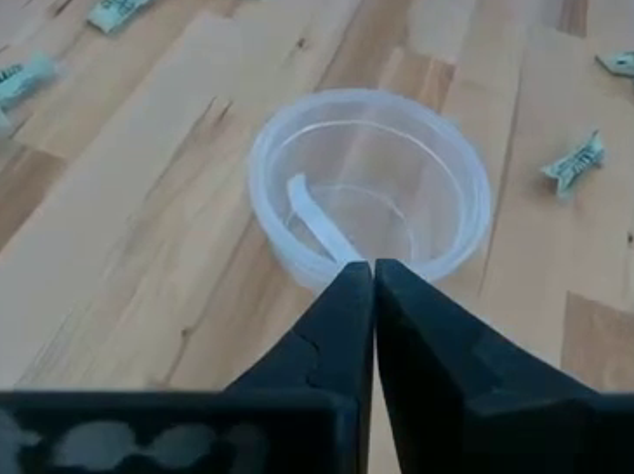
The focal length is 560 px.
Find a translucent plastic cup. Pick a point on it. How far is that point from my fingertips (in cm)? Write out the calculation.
Where the fingertips would meet: pixel (379, 286), depth ~ 11.0 cm
Translucent plastic cup: pixel (367, 171), depth ~ 30.6 cm
Ahead = object depth - fingertip depth = 30.6 - 11.0 = 19.6 cm
Right of the fingertips ~ 1.2 cm
Down from the fingertips ~ -2.8 cm
Distance = sqrt(ahead**2 + right**2 + down**2) = sqrt(19.6**2 + 1.2**2 + (-2.8)**2) = 19.8 cm
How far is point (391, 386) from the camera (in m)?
0.089
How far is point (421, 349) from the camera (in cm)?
7.3
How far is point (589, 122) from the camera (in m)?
0.369
